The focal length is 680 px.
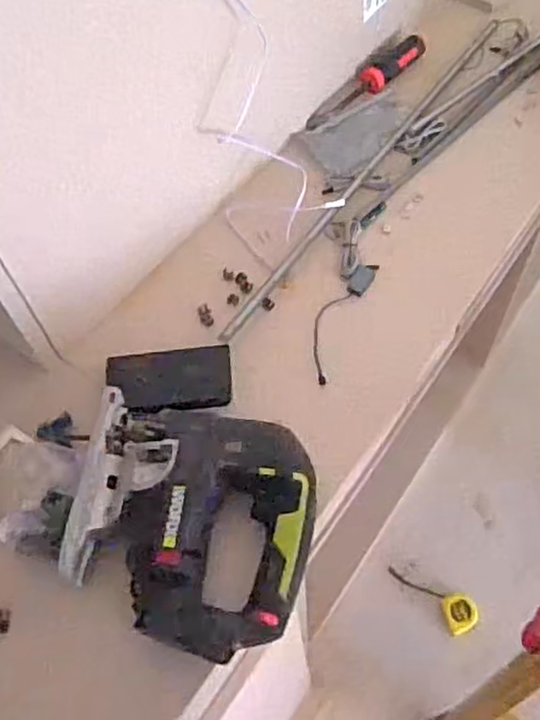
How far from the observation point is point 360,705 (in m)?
1.505

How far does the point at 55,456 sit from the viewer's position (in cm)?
68.1

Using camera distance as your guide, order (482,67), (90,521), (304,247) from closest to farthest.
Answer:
(90,521), (304,247), (482,67)

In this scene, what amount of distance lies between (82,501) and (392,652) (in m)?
1.105

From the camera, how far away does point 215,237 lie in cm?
82.4

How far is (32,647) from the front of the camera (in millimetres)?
716

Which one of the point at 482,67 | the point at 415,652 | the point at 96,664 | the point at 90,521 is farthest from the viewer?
the point at 415,652

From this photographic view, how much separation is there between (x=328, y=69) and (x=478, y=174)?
0.304m

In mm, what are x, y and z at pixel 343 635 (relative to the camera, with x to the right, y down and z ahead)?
(167, 600, 1541)

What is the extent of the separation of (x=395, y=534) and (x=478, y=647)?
0.290 meters

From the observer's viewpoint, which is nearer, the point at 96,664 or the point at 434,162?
the point at 96,664

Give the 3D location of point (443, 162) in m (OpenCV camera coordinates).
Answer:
(0.240, -0.273, 0.899)

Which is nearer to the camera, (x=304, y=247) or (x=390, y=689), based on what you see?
(x=304, y=247)

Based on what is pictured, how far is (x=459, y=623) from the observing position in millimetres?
1433

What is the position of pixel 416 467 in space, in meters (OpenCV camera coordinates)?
(0.341, 0.246, 1.570)

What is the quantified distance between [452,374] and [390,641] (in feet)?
1.973

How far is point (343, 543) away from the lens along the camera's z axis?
1565 millimetres

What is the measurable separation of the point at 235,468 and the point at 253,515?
4.4cm

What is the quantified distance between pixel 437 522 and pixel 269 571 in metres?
1.038

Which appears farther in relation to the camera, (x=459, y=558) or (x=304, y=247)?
(x=459, y=558)

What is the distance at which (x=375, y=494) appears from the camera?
5.097ft

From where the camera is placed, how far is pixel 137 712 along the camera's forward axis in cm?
73.9

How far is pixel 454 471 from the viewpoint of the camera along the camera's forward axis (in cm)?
157.7
